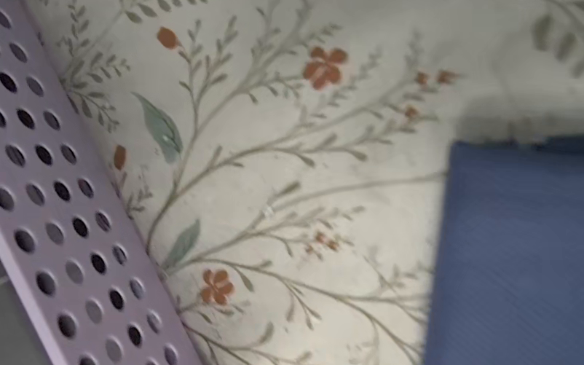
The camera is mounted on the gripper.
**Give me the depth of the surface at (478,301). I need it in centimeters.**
16.8 centimeters.

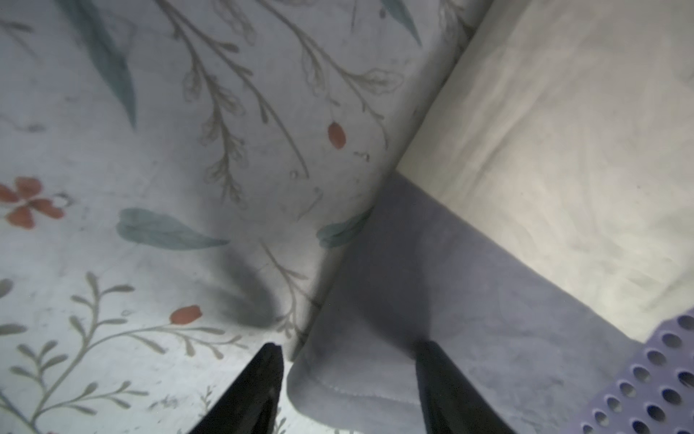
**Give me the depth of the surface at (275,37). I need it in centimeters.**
6.9 centimeters.

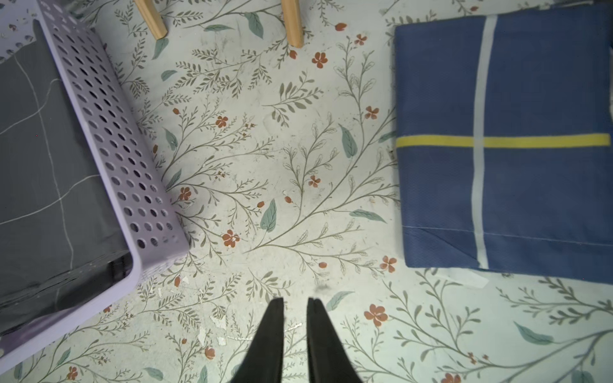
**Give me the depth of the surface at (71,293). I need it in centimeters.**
21.4 centimeters.

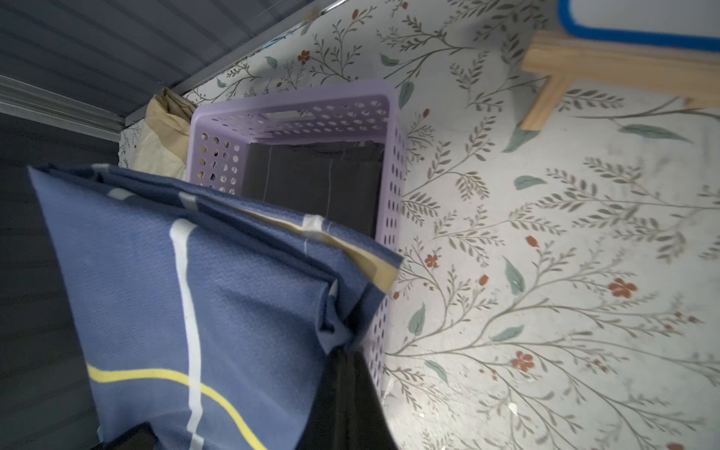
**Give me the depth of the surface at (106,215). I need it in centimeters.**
11.0 centimeters.

